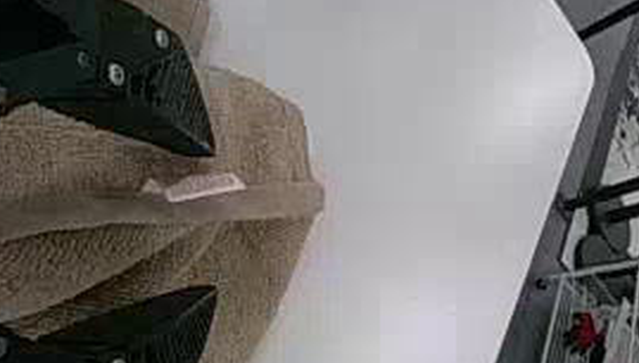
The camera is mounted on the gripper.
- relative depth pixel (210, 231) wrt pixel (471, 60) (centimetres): -20.7
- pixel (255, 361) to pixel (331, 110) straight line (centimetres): 16.8
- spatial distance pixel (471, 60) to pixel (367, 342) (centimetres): 27.9
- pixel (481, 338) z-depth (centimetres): 35.6
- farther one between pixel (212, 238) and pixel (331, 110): pixel (331, 110)
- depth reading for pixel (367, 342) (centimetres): 30.6
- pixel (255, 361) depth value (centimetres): 26.8
